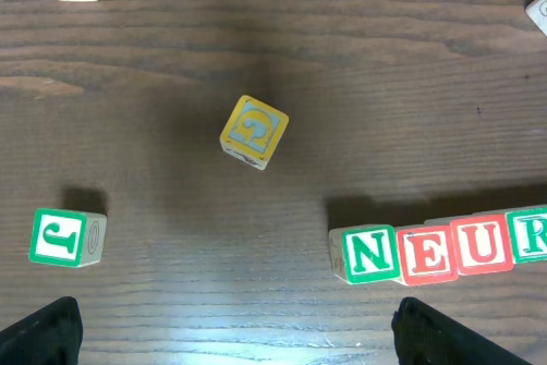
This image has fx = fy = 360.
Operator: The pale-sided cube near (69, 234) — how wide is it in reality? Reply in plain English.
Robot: About 38 mm across.
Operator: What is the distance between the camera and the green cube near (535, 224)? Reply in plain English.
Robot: 190 mm, roughly.
